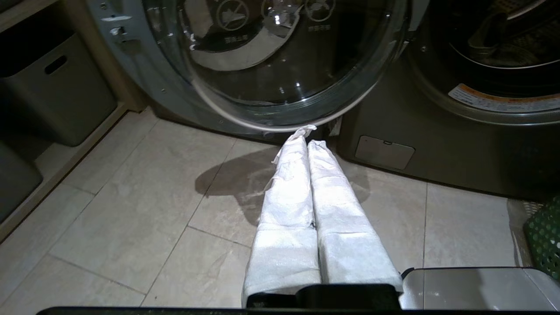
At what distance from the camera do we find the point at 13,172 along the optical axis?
80.7cm

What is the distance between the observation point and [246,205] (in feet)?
2.918

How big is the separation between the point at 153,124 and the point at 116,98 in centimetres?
16.7

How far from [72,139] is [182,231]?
502 mm

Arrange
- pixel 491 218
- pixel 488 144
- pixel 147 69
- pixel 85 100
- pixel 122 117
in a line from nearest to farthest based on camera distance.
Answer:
pixel 147 69
pixel 488 144
pixel 491 218
pixel 85 100
pixel 122 117

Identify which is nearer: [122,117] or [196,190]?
[196,190]

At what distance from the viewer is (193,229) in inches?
33.18

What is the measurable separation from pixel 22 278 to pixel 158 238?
358 mm

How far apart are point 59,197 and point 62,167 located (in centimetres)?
10.0

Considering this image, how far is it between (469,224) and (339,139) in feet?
1.502

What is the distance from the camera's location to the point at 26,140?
978 millimetres

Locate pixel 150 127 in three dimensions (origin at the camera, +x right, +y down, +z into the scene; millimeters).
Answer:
(-494, -132, 1092)

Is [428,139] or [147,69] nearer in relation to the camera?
[147,69]

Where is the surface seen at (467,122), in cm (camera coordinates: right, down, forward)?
(47.3, -10.1, 71.3)

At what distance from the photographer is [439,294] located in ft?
1.620

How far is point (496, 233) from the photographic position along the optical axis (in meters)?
0.822

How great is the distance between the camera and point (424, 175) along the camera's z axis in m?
0.904

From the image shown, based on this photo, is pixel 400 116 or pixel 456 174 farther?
pixel 456 174

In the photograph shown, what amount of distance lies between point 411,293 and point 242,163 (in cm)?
64.7

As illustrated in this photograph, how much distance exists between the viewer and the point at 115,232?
0.840m

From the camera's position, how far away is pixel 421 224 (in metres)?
0.843

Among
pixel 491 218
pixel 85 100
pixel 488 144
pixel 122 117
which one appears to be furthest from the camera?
pixel 122 117

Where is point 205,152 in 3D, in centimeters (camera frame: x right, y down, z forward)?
(-26.1, -3.4, 101.7)
